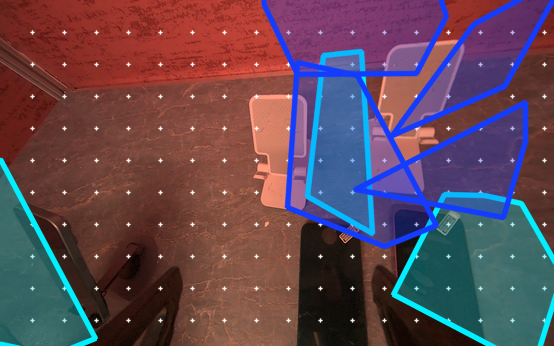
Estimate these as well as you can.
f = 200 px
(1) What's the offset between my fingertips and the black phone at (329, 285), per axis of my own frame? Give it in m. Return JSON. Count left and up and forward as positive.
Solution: {"left_m": -0.067, "up_m": -0.127, "forward_m": 0.082}
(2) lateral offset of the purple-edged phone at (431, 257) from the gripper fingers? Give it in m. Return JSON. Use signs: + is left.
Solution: {"left_m": -0.176}
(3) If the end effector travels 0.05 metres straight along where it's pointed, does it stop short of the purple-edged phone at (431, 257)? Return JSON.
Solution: {"answer": true}
